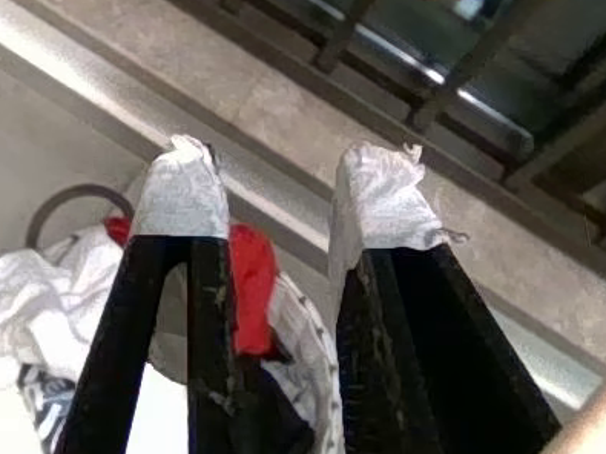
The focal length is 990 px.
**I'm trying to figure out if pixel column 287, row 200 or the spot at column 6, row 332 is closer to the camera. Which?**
spot at column 6, row 332

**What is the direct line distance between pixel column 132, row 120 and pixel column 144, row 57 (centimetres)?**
18.8

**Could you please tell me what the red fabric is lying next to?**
The red fabric is next to some white cloth, behind the left gripper finger.

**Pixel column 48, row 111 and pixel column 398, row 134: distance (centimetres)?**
52.5

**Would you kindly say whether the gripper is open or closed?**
The gripper is open, with a clear gap between its two fingers.

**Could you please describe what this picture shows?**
Two black gripper fingers with whitish wrapped tips are held above a pile of white, red and dark fabric, with a pale grey surface and dark bars beyond.

